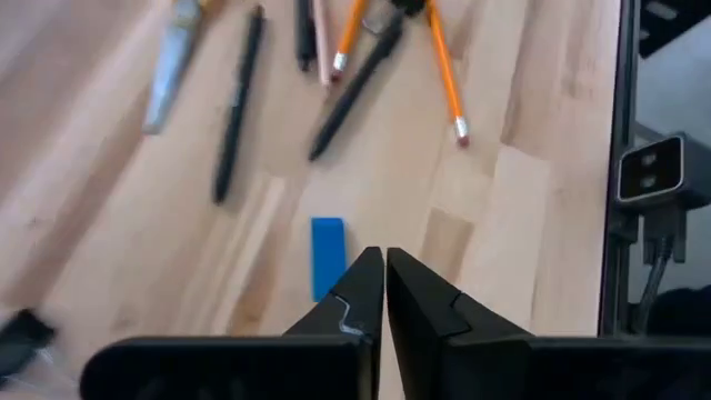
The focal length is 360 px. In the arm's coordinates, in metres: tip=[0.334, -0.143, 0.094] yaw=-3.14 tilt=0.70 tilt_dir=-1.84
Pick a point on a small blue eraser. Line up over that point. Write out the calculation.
Small blue eraser: pixel (328, 256)
Where the gripper would land: (333, 294)
Gap right in the image: about -0.004 m
Gap up in the image: about 0.022 m
Image right, in the arm's axes = (cos(yaw), sin(yaw)) = (cos(-3.14), sin(-3.14)) = (-1.000, -0.002)
Image up, in the arm's axes = (-sin(yaw), cos(yaw)) = (0.002, -1.000)
Move = gap right * image right + gap up * image up = -0.004 * (-1.000, -0.002) + 0.022 * (0.002, -1.000) = (0.004, -0.022) m
Target = tip + move = (0.334, -0.143) + (0.004, -0.022) = (0.338, -0.165) m
Length of the move = sqrt(0.004^2 + (-0.022)^2) = 0.022 m
Lined up already (within 0.02 m)? 0.022 >= 0.02, so no
